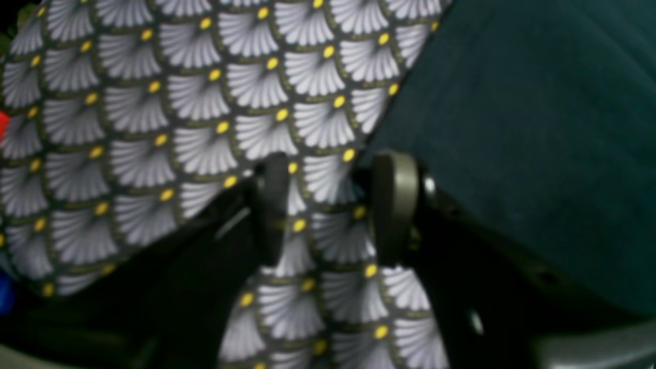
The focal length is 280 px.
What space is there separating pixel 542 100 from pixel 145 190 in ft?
0.650

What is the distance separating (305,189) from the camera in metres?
0.130

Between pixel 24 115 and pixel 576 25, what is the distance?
11.13 inches

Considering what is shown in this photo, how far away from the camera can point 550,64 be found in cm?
14.2

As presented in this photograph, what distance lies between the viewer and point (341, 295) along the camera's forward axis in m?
0.124

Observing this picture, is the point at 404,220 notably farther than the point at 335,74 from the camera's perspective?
No

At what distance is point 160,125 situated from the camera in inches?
5.22

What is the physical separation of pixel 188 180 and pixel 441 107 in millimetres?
126

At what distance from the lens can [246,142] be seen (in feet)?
0.436

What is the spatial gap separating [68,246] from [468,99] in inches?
7.84

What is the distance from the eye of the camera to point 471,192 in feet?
0.429

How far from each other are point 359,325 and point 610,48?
192 millimetres

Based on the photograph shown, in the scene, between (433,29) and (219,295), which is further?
(433,29)

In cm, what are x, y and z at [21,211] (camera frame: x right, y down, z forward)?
(-14.3, 1.1, 12.4)

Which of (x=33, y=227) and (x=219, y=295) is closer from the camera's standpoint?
(x=219, y=295)

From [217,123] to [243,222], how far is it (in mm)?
70

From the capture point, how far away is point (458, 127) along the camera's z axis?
135 mm

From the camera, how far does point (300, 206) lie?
0.129m

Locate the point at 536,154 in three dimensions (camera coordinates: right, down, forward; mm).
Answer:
(99, -17, 135)

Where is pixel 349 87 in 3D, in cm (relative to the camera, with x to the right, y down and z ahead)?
(0.8, -5.0, 13.8)

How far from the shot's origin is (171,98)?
5.29 inches
